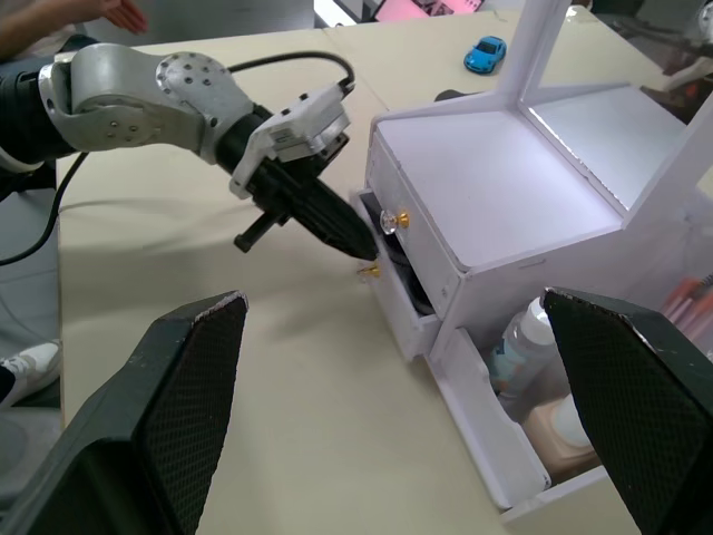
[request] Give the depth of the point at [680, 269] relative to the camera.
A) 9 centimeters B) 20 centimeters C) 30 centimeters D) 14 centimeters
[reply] C
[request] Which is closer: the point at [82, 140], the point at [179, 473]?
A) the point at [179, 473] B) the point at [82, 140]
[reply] A
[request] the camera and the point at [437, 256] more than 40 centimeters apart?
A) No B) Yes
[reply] A
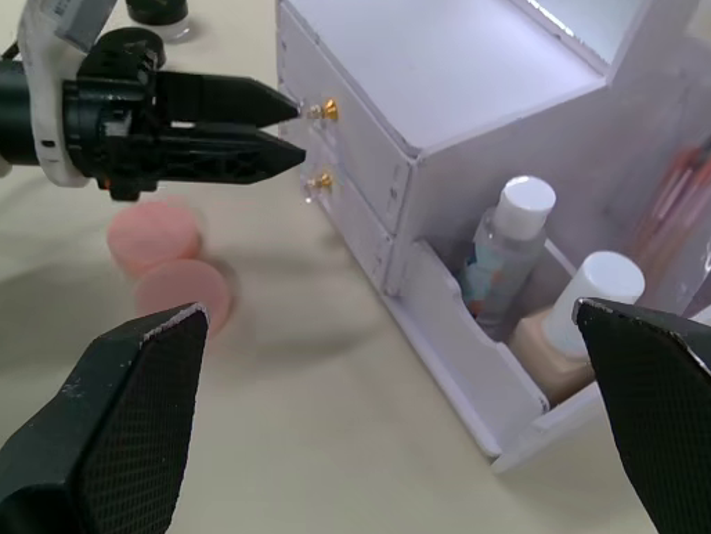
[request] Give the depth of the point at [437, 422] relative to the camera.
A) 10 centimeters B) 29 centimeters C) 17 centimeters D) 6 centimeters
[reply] B
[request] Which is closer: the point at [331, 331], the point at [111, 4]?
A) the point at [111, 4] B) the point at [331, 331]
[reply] A
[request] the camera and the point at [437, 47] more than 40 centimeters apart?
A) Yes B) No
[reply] B
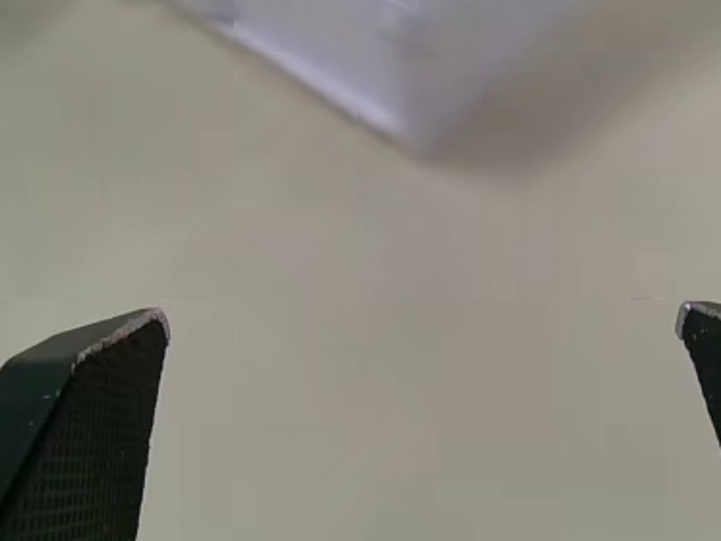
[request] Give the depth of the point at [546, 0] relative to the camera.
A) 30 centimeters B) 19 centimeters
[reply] A
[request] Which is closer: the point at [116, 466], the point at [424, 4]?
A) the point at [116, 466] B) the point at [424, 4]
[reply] A
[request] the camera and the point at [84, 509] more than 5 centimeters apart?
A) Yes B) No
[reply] A
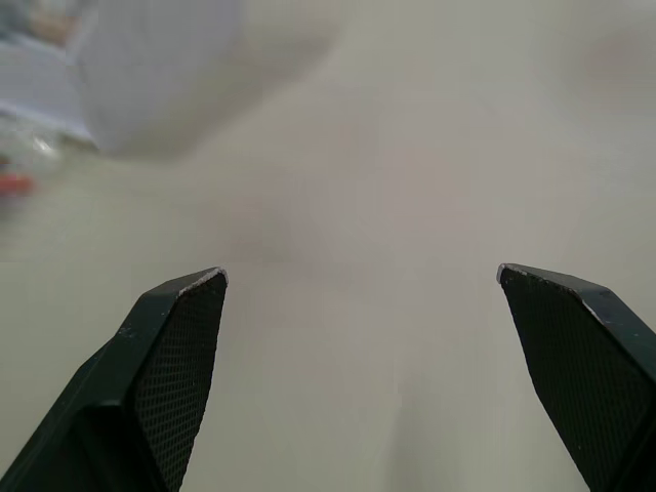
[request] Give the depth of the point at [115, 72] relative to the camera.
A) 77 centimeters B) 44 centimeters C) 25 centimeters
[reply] C
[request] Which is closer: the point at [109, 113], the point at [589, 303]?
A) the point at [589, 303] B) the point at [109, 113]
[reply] A
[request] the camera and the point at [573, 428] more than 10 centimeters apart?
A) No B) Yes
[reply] A
